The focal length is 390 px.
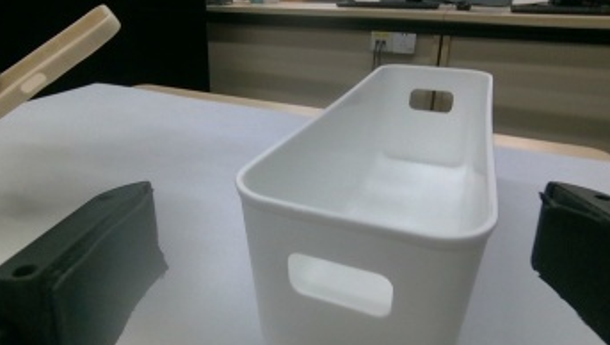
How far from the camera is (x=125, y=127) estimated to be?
495 millimetres

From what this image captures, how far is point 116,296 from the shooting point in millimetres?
74

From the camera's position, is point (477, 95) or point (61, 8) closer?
point (477, 95)

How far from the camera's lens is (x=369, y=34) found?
1.494 metres

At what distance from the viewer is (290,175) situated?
205 millimetres

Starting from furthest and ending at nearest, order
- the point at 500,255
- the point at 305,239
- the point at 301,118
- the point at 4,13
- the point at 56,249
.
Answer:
the point at 4,13, the point at 301,118, the point at 500,255, the point at 305,239, the point at 56,249

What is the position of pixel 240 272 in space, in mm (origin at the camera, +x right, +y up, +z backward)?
(-42, -65, -251)

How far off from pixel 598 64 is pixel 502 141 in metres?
1.077

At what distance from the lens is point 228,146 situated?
1.433ft

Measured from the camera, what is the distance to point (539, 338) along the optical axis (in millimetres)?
207

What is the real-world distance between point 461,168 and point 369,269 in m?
0.273

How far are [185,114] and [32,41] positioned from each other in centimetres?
121.8

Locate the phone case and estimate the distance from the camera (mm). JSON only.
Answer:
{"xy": [27, 77], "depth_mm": 261}

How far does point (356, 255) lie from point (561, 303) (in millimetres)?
171

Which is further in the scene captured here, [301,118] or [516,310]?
[301,118]

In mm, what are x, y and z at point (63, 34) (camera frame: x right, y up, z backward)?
(-205, 117, -325)

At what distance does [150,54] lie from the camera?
1.558m

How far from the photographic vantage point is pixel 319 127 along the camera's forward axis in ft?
0.753

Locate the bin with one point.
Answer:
[383, 223]
